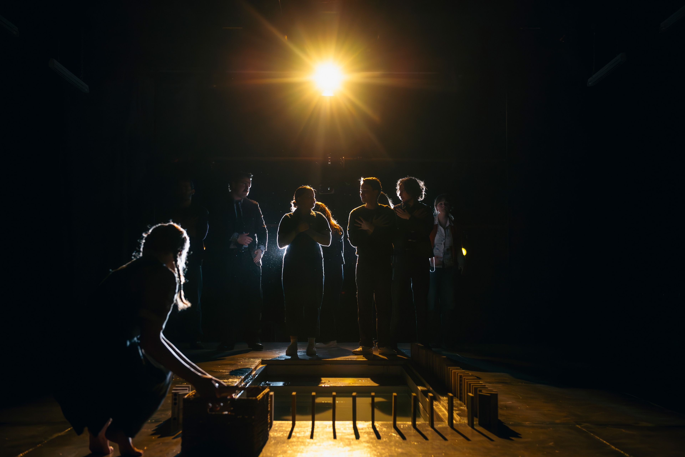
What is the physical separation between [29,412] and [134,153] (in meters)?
3.57

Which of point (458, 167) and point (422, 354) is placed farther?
point (458, 167)

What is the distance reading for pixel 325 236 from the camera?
4164mm

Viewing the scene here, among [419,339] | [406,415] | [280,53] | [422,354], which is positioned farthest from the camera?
[280,53]

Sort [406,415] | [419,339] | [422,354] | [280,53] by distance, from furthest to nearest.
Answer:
[280,53] > [419,339] > [422,354] > [406,415]

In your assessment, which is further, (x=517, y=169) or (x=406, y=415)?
(x=517, y=169)

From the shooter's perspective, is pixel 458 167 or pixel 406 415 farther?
pixel 458 167

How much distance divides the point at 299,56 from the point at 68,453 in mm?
4727

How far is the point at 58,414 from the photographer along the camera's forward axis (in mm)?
2629

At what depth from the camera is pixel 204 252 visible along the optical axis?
203 inches

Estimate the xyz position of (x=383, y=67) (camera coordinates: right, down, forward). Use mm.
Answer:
(504, -1988, 5711)

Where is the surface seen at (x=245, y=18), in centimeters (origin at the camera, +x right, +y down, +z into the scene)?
(-108, -233, 515)

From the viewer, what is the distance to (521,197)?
5.80m

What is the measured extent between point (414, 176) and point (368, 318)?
7.51ft

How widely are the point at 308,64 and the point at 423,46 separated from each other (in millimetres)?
1391

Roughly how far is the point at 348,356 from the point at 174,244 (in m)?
2.72

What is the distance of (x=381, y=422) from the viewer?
2465 mm

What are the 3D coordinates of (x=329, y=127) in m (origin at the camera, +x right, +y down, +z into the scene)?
(-0.16, -1.30, 5.97)

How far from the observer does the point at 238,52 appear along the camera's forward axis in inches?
220

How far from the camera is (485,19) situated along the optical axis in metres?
5.25

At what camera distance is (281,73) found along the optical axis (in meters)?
5.77

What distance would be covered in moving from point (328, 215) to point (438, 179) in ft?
6.37

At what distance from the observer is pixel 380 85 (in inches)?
234
